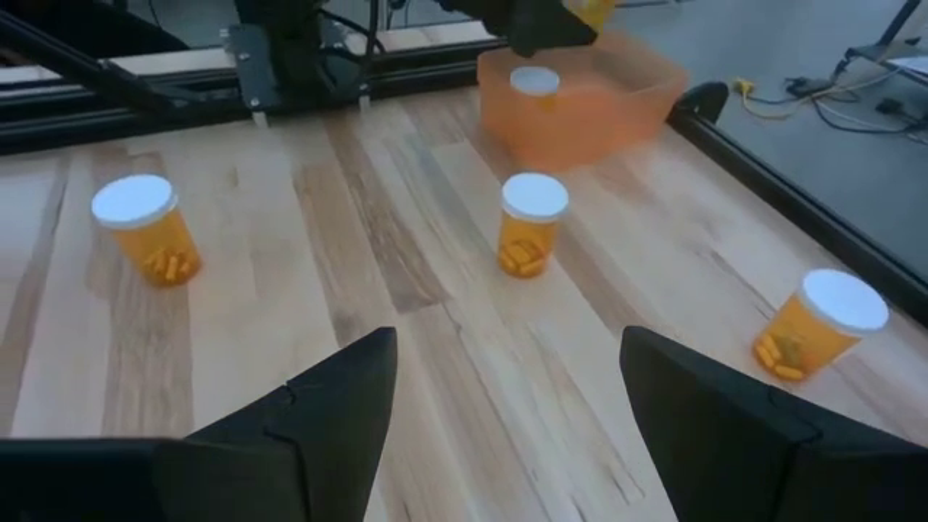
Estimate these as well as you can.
Were the photo printed and hung upside down on a wall, which of the pill bottle near 134,205 or the round white cap near 846,303 would be seen nearer the ceiling?
the round white cap
Counting pixel rows from the top of the image, which of the round white cap near 846,303 or the pill bottle near 134,205 has the lower row index?
the pill bottle
Taking error as where the robot ended minus where it should be, in image x increasing rightward: if it should be at the pill bottle near 134,205 but ended at the round white cap near 846,303, is the error negative or positive?
positive
Would telling the robot to swing its gripper leftward in the camera frame send it toward it or away from it, with respect to the round white cap near 846,303?
away from it
